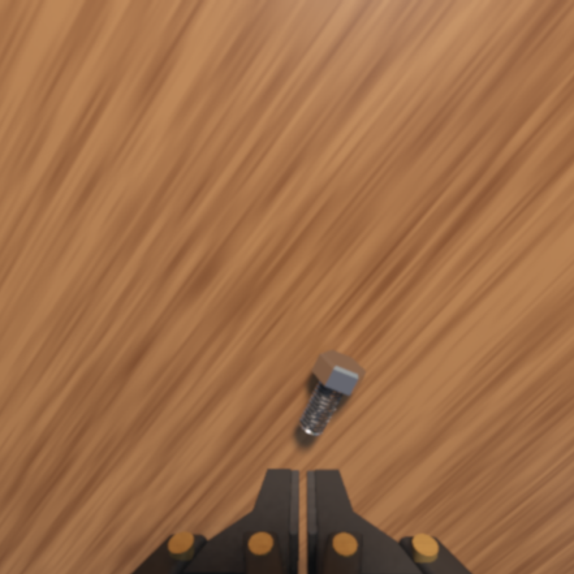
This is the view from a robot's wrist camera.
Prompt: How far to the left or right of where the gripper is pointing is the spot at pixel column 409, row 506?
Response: That's 5.4 centimeters right.

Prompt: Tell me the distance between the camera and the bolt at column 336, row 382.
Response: About 14.0 centimeters from the camera.

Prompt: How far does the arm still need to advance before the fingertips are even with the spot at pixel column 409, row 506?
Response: Looks like 7.0 centimeters.

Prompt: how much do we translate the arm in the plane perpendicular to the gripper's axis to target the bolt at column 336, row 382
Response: Adjust 1.3 centimeters right and 0.8 centimeters up.

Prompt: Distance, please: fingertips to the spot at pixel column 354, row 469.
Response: My estimate: 8.9 centimeters.

